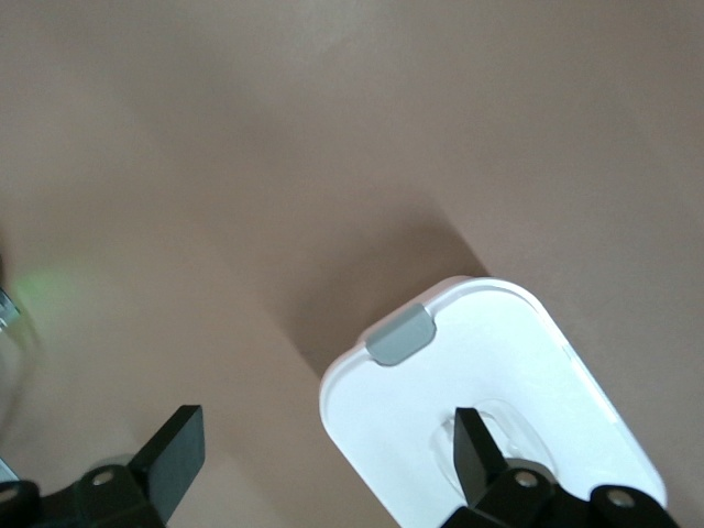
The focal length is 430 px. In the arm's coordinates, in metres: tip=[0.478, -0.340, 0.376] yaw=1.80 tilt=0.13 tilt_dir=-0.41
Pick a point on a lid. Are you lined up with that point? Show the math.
Lid: at (477, 343)
Spot straight below the gripper: (370, 260)
Offset right in the picture ≈ 0.104 m
Offset up in the picture ≈ -0.051 m
Picture right, in the arm's axes = (cos(yaw), sin(yaw)) = (cos(1.80), sin(1.80)) = (-0.227, 0.974)
Picture up, in the arm's axes = (-sin(yaw), cos(yaw)) = (-0.974, -0.227)
Move = offset right × picture right + offset up × picture up = 0.104 × (-0.227, 0.974) + (-0.051) × (-0.974, -0.227) = (0.026, 0.113) m
New position = tip + move = (0.478, -0.340) + (0.026, 0.113) = (0.504, -0.227) m
Distance to move = √(0.026² + 0.113²) = 0.116 m
Lined up (within 0.02 m)? 0.116 ≥ 0.02, so no
